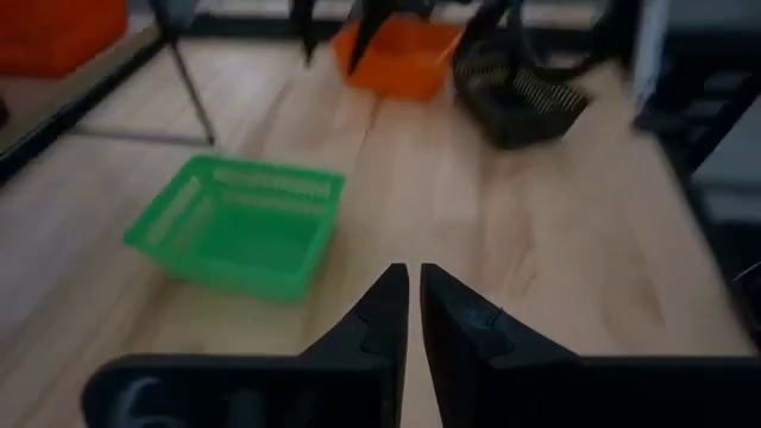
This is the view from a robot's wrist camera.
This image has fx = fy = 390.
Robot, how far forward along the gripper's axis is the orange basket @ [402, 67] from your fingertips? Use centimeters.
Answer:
42.9 cm
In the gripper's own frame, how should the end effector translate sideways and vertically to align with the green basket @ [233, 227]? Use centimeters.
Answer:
left by 16.0 cm, down by 8.3 cm
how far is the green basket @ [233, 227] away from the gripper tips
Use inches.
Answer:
12.4 in
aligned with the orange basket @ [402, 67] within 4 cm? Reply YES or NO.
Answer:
NO
